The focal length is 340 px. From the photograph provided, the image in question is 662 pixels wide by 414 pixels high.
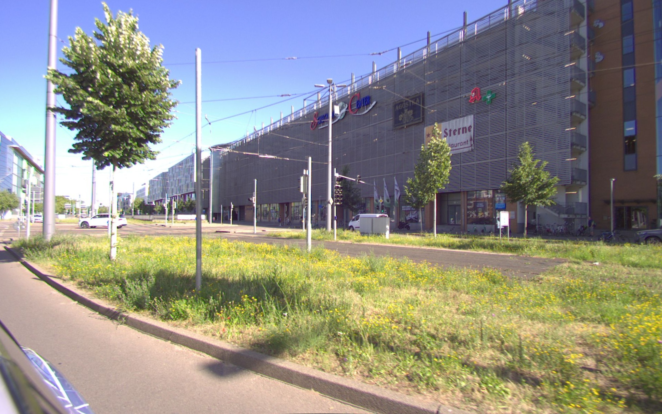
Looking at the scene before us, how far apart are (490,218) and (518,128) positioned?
9.54 meters

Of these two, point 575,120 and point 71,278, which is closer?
point 71,278

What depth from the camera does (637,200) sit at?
31.6 meters

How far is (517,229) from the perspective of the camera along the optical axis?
116 ft

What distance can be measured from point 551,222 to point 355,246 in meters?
25.0

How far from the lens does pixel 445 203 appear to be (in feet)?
148

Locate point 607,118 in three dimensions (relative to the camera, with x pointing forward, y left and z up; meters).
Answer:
(33.62, -27.54, 8.33)

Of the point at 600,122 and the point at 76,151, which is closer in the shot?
the point at 76,151

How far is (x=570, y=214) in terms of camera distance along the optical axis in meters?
33.9

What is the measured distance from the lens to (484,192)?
37.7 metres

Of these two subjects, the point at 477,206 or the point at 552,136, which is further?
the point at 477,206

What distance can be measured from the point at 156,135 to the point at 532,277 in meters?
10.9

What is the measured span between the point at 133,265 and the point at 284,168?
68277mm

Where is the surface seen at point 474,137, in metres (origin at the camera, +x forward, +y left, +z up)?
(38.82, -16.80, 7.47)

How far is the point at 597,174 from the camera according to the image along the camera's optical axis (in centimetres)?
3413

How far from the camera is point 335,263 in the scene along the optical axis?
10.5 m

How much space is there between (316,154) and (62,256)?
2323 inches

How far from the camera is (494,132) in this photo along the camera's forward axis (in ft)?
122

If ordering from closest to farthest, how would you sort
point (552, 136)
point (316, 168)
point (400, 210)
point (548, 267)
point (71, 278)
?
1. point (71, 278)
2. point (548, 267)
3. point (552, 136)
4. point (400, 210)
5. point (316, 168)

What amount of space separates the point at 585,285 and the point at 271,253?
30.7 feet

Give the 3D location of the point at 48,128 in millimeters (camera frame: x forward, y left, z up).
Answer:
(15529, 12506, 3412)

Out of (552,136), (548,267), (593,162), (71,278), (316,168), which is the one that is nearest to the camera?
(71,278)

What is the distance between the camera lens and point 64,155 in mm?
8338
